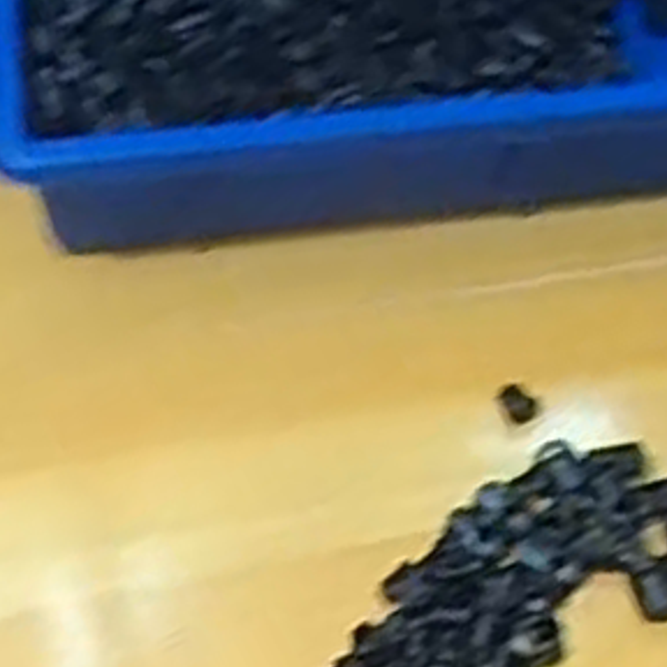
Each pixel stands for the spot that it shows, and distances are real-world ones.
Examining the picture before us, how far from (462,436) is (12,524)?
14.9 cm

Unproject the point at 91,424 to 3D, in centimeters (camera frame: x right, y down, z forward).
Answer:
(-8.3, 3.1, 52.1)

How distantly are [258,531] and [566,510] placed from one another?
0.10 metres

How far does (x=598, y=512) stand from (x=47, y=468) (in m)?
0.18

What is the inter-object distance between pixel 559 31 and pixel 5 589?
1.092ft

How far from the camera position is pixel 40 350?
532 mm

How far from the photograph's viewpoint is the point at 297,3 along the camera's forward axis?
61.2cm

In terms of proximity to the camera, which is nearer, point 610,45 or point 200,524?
point 200,524

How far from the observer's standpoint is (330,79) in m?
0.58

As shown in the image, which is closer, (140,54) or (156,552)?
(156,552)

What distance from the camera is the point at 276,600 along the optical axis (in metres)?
0.46

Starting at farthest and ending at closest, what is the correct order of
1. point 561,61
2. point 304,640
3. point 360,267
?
1. point 561,61
2. point 360,267
3. point 304,640

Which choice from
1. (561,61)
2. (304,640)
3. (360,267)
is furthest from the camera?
(561,61)

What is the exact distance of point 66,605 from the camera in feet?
1.51

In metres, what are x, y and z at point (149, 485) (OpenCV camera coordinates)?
(-0.060, 0.050, 0.496)

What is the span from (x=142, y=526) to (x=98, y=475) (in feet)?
0.10

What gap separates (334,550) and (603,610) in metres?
0.09

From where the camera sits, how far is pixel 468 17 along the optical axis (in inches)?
24.84

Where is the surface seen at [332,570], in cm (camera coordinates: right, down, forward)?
(0.0, 7.3, 46.5)

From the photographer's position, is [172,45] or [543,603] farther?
[172,45]

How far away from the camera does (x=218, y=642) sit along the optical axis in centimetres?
44.9

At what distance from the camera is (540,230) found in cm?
58.1

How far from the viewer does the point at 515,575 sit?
18.16 inches
